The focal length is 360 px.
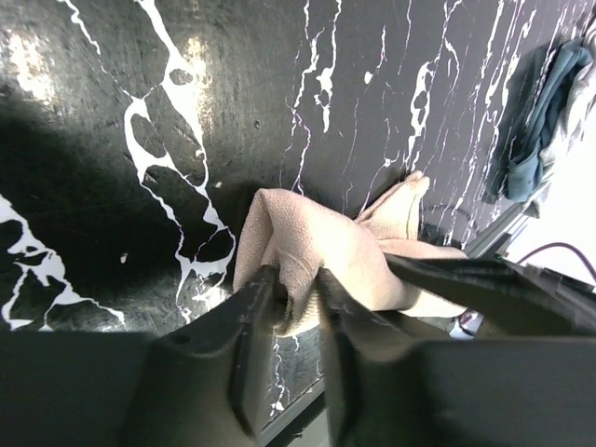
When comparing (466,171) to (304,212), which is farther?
(466,171)

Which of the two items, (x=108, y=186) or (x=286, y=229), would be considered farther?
(x=286, y=229)

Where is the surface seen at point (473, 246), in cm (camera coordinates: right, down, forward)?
(22.2, 2.5, 46.1)

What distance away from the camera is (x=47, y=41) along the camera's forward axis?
0.260ft

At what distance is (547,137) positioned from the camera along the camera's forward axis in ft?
1.434

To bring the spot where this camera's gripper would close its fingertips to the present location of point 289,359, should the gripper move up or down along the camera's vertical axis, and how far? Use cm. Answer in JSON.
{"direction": "down", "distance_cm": 5.9}

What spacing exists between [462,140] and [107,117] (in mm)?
273

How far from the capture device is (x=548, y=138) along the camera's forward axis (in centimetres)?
43.7

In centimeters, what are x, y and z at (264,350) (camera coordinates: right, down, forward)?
(-1.1, 4.0, 11.7)

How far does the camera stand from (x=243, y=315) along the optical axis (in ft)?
0.299

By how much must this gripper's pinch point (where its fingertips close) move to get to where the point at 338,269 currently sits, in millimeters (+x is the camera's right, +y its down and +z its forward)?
(19, -1, 8)

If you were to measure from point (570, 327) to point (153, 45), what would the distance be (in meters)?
0.169

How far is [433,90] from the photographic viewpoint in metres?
0.224

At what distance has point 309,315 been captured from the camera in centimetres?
14.6

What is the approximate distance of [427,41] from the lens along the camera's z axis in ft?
0.651

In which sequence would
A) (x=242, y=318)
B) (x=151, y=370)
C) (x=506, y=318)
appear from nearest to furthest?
(x=151, y=370) → (x=242, y=318) → (x=506, y=318)

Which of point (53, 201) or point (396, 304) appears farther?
point (396, 304)

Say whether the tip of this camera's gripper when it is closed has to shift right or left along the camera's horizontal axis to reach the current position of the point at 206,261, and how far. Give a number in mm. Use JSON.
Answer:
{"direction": "left", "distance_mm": 33}

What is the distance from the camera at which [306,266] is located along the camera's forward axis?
0.454ft

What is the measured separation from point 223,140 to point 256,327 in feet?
0.214

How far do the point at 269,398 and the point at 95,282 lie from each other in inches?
5.56

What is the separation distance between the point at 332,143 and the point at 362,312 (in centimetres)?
9.6

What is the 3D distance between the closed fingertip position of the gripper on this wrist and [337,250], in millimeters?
22

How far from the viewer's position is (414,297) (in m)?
0.229

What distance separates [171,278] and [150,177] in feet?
0.127

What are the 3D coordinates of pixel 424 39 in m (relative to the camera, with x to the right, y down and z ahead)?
(0.067, -0.101, 0.195)

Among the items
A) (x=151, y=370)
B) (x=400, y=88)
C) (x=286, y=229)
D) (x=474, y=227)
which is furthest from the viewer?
(x=474, y=227)
